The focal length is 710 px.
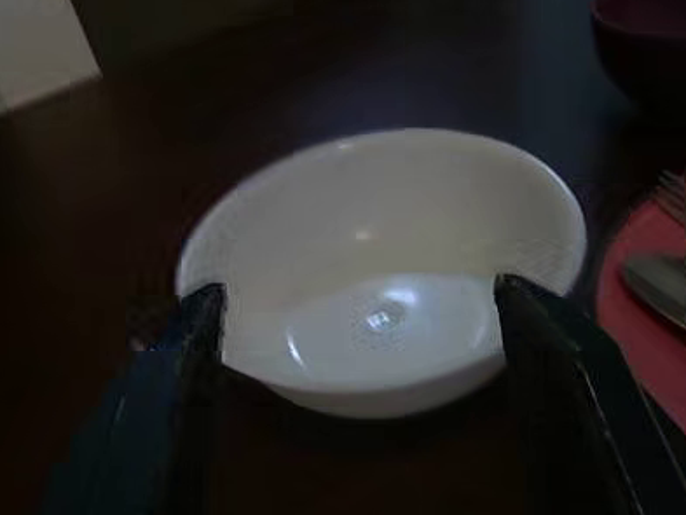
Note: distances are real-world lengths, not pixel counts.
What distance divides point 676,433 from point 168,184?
395 millimetres

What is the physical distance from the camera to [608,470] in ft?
0.24

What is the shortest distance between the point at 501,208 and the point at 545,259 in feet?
0.13

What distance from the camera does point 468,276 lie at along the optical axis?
12.01 inches

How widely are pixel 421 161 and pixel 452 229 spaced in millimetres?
33

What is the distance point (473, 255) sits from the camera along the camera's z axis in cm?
30.8

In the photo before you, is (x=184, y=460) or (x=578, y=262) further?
(x=578, y=262)

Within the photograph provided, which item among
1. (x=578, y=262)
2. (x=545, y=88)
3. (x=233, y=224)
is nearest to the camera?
(x=578, y=262)

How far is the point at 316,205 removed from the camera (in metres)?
0.32

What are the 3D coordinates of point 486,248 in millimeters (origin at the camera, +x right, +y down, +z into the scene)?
(59, -4, 304)

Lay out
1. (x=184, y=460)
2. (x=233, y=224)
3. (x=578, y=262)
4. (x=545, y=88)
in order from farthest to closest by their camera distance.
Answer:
1. (x=545, y=88)
2. (x=233, y=224)
3. (x=578, y=262)
4. (x=184, y=460)

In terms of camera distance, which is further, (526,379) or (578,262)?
(578,262)

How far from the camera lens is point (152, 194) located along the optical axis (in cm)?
43.4

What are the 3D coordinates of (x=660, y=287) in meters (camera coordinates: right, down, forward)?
(0.116, 0.010, 0.271)

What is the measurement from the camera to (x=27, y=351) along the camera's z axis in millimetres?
346

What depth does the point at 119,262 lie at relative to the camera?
1.263ft

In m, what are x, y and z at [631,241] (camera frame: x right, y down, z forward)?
(0.115, -0.007, 0.294)

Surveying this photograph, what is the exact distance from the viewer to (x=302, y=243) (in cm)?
32.1

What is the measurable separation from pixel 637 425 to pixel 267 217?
0.818ft

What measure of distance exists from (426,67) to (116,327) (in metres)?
0.28

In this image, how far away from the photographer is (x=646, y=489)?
71mm

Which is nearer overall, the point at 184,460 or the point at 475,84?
the point at 184,460

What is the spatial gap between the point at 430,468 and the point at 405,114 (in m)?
0.25
